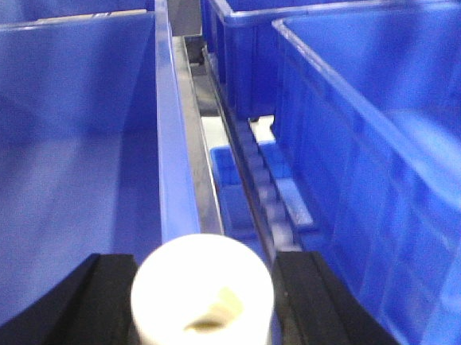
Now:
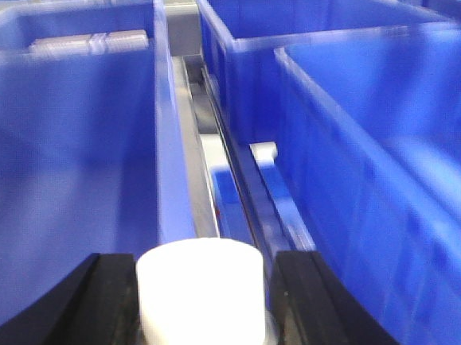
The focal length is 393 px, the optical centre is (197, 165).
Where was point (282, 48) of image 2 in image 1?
[280, 20]
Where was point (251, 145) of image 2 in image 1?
[251, 122]
